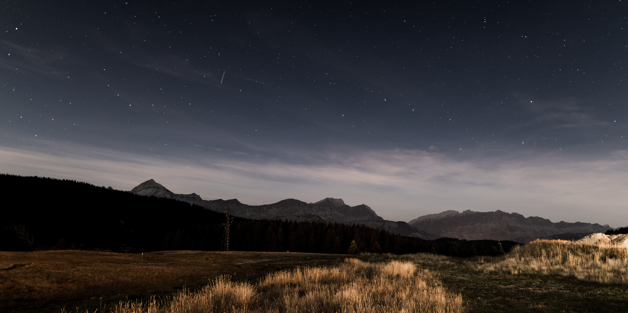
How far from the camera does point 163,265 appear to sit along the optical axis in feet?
80.9

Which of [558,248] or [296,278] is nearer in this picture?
[296,278]

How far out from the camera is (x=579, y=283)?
11914 millimetres

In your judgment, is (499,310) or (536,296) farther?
(536,296)

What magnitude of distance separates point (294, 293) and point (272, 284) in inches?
140

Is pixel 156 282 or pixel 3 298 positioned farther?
pixel 156 282

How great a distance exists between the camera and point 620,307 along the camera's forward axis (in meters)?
7.91

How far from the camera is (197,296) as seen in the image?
29.9ft

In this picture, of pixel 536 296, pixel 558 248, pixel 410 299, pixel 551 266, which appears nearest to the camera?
pixel 410 299

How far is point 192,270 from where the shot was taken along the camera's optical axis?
2331 centimetres

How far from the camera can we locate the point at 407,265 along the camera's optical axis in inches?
670

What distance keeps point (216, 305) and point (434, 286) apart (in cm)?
959

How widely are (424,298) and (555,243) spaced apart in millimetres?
22531

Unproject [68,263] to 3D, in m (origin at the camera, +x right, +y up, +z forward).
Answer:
(-19.39, -8.43, 20.25)

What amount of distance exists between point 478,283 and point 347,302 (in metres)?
9.48

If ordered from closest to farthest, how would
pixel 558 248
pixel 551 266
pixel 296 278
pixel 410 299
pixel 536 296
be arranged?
pixel 410 299 → pixel 536 296 → pixel 296 278 → pixel 551 266 → pixel 558 248

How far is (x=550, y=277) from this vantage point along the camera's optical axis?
13.7 meters

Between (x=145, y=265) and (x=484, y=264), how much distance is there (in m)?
29.3

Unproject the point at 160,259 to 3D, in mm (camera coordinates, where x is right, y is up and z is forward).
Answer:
(-18653, -12454, 31047)

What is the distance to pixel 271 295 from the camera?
1028 cm

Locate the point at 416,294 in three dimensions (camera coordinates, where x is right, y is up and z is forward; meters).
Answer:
(3.54, -4.78, 8.88)

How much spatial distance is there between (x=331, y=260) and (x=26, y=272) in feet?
91.5

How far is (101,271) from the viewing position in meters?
18.9
